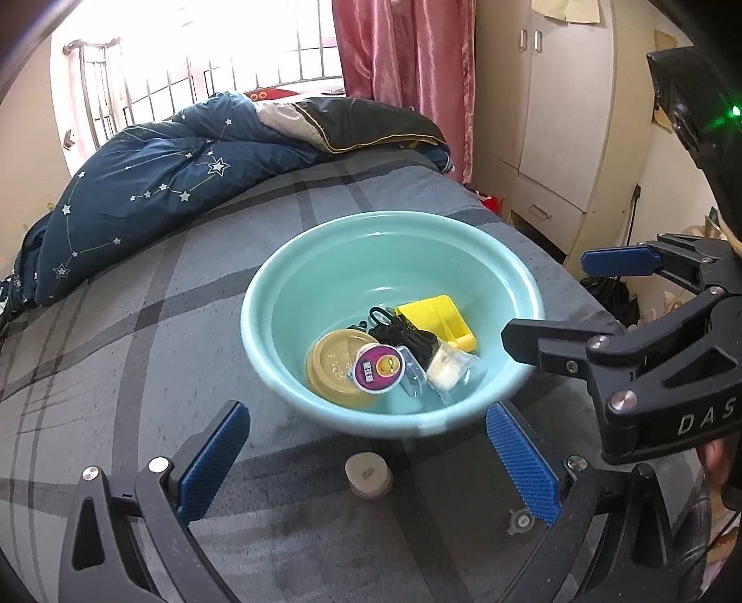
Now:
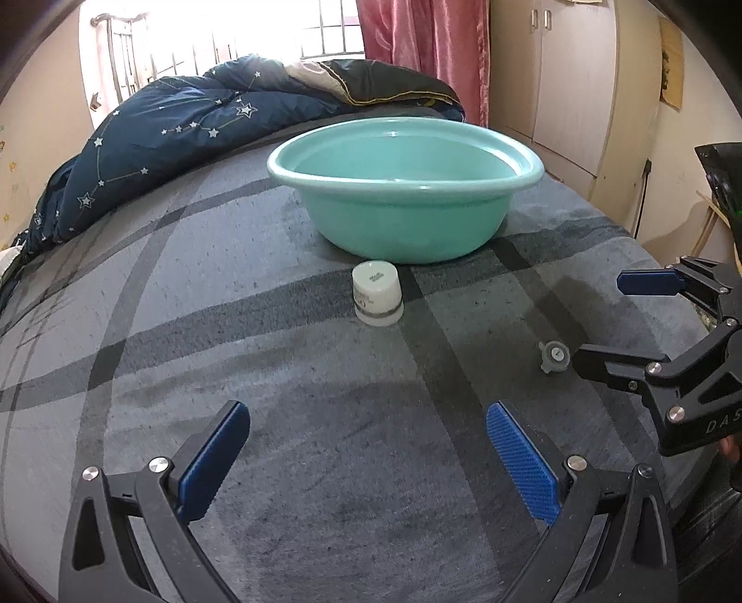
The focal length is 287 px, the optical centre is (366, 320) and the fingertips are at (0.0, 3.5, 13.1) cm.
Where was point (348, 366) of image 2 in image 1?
[348, 538]
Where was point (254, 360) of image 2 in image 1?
[268, 531]
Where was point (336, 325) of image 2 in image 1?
[335, 500]
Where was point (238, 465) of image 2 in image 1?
out of view
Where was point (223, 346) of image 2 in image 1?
[238, 517]
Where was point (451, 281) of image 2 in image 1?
[441, 450]
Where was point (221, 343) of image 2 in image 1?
[235, 513]
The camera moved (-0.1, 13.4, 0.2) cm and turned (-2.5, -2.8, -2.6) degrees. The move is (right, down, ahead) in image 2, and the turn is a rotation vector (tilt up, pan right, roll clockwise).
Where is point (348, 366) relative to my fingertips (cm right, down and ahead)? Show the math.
In image 1: (348, 538)
Lens distortion: too large to triangulate
Depth ≈ 18.3 cm
Right of the camera = (x - centre x) · depth / focal length = (348 - 366) · 18.3 / 287 = -1.1 cm
Down from the camera = (y - centre y) · depth / focal length = (366 - 320) · 18.3 / 287 = 2.9 cm
From the fingertips = (right, down, depth) - fingertips = (-1.1, 2.9, 18.3) - (0.0, 3.5, 13.1) = (-1.1, -0.6, 5.2) cm
Between the fingers? no
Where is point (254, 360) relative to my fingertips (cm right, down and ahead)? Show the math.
In image 1: (268, 531)
Lens distortion: too large to triangulate
Depth ≈ 19.0 cm
Right of the camera ≈ -7.8 cm
Down from the camera ≈ 2.8 cm
From the fingertips = (right, down, depth) - fingertips = (-7.8, 2.8, 19.0) - (0.0, 3.5, 13.1) = (-7.8, -0.7, 5.9) cm
Between the fingers? no
